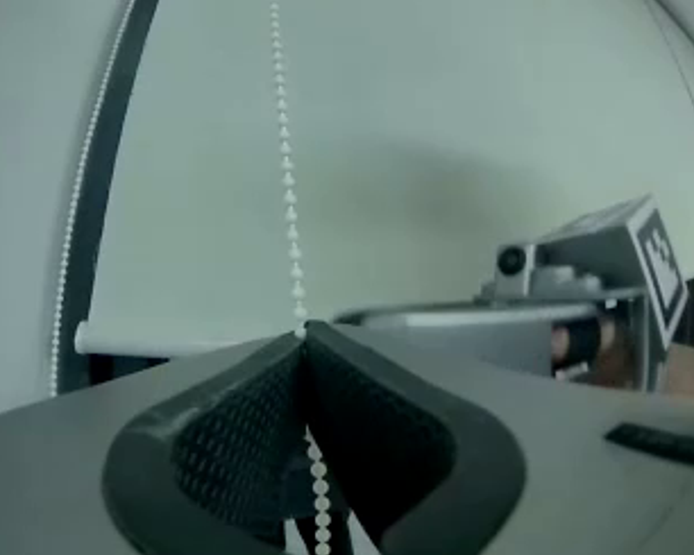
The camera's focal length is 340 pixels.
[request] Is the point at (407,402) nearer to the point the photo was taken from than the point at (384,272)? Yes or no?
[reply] yes
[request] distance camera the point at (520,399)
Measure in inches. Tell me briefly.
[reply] Close to 3.0 inches.
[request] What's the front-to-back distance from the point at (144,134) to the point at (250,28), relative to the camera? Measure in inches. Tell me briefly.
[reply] About 1.3 inches.
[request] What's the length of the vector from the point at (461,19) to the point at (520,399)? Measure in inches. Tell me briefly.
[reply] Just about 19.3 inches.
